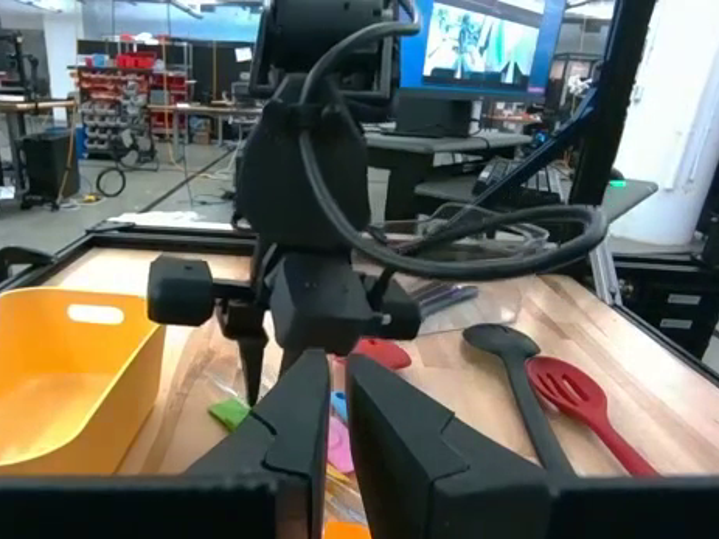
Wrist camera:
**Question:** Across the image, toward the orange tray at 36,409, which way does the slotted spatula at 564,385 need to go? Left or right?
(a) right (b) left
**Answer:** b

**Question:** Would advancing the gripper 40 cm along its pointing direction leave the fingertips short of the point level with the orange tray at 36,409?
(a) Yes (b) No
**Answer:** b

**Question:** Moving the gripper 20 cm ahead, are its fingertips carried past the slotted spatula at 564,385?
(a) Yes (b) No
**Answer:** b

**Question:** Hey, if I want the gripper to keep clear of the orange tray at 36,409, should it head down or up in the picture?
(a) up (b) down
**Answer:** a

